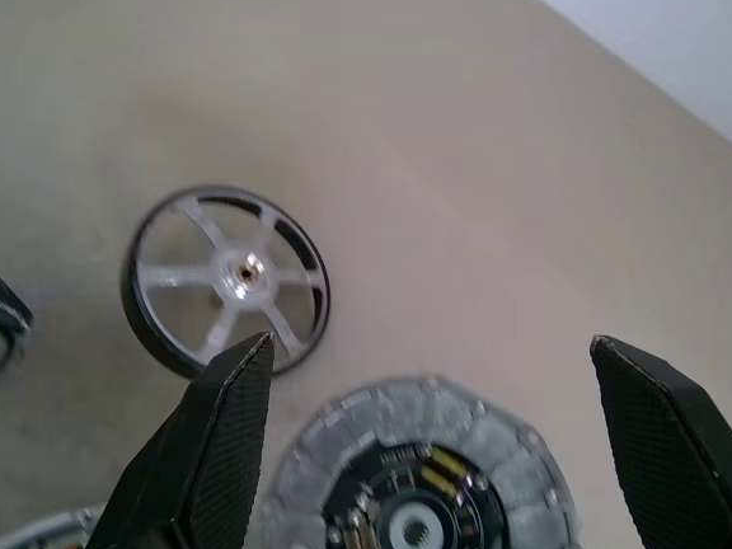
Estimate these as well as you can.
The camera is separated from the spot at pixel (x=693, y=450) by 2.7 inches.
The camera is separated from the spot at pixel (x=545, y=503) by 5.4 inches.
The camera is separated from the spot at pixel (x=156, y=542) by 2.3 inches.
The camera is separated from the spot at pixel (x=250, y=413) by 3.5 inches.
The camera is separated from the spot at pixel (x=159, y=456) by 2.6 inches.
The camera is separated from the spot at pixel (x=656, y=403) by 3.0 inches.
